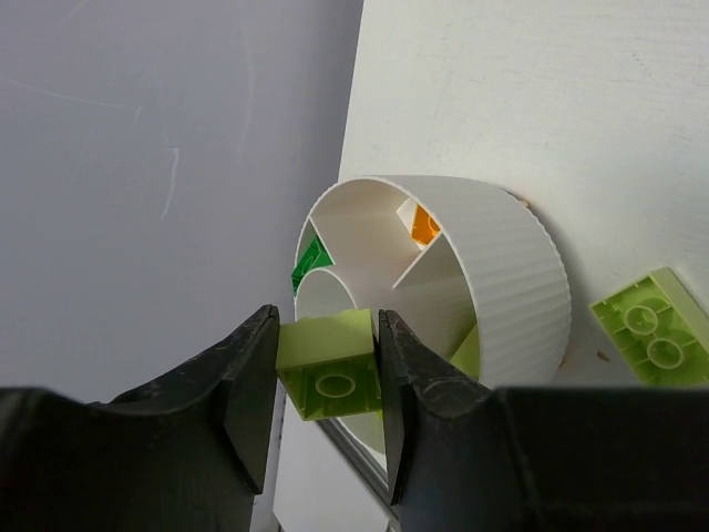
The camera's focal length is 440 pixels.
**Question:** What depth would a depth sensor at the camera report for the point at (379, 467)?
a. 15.9 inches b. 10.5 inches
**Answer:** a

**Question:** Of the point at (36, 211) and the point at (585, 215), which has the smaller depth?
a. the point at (36, 211) b. the point at (585, 215)
**Answer:** b

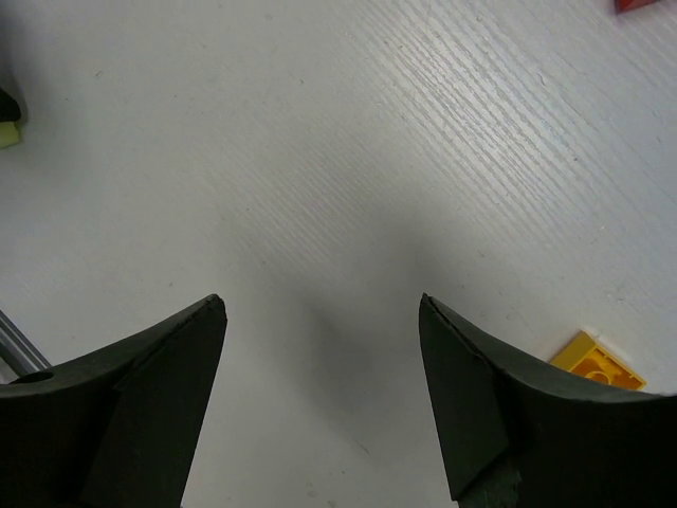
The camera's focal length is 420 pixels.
**Question:** What depth would a depth sensor at the camera report for the point at (296, 236)?
a. 4.7 inches b. 22.1 inches c. 10.1 inches d. 48.0 inches
**Answer:** c

**Question:** Of the point at (162, 454) and the point at (180, 138), which has the smaller depth?
a. the point at (180, 138) b. the point at (162, 454)
**Answer:** b

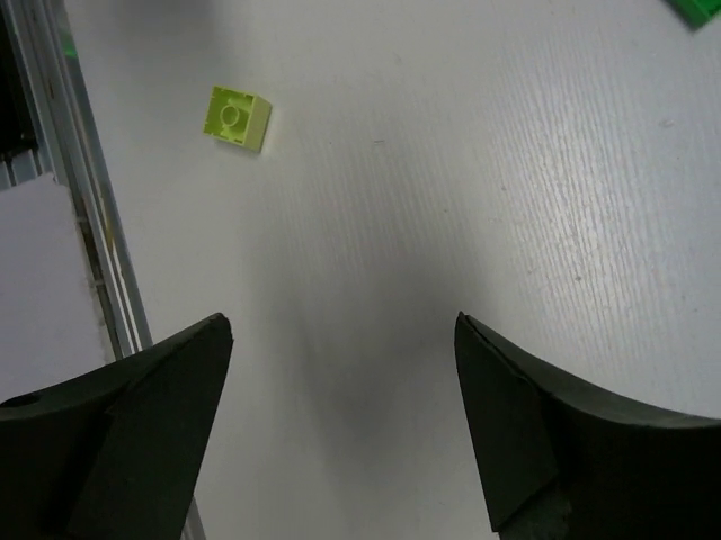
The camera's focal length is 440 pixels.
**Question:** What depth would a depth sensor at the camera report for the point at (245, 245)?
a. 5.4 inches b. 2.5 inches c. 11.7 inches d. 1.2 inches
**Answer:** c

**Question:** Of the point at (349, 406) and the point at (33, 474), which has the smaller depth?
a. the point at (349, 406) b. the point at (33, 474)
**Answer:** b

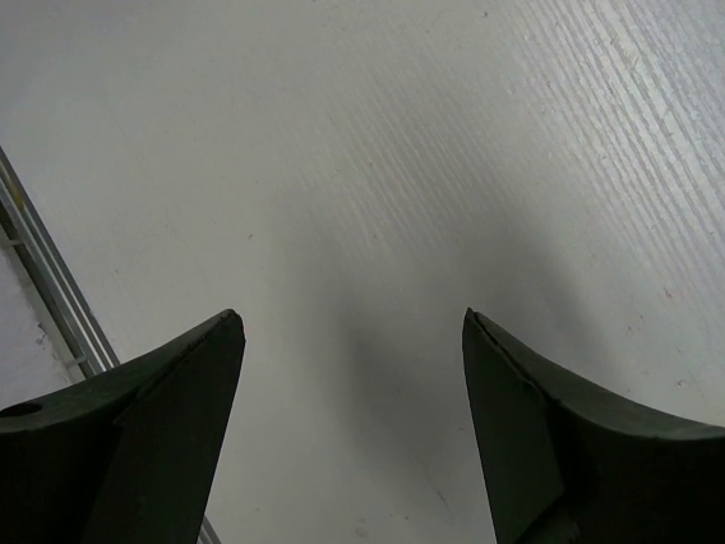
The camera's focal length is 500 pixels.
**Question:** What depth would a depth sensor at the camera report for the point at (383, 192)?
a. 6.8 inches b. 9.6 inches c. 13.4 inches
**Answer:** b

